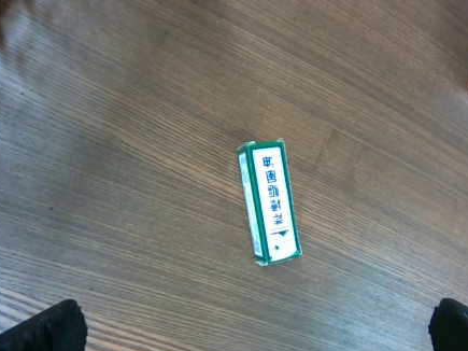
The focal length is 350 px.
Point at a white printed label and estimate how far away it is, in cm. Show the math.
Position in the image: (272, 182)
Edge pixels: (267, 147), (283, 258)
Span in the image = sqrt((283 - 267)^2 + (258 - 147)^2) = 112 px
Actual span: about 8.7 cm
Distance from the camera = focal length * actual span / span in the image = 350 * 8.7 / 112 = 27.2 cm
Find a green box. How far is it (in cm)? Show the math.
Position in the image: (263, 159)
Edge pixels: (260, 143), (279, 262)
Span in the image = sqrt((279 - 260)^2 + (262 - 143)^2) = 121 px
Actual span: about 9.3 cm
Distance from the camera = focal length * actual span / span in the image = 350 * 9.3 / 121 = 26.9 cm
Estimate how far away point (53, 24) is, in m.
0.251
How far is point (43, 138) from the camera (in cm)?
24.6
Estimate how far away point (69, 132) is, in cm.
25.2
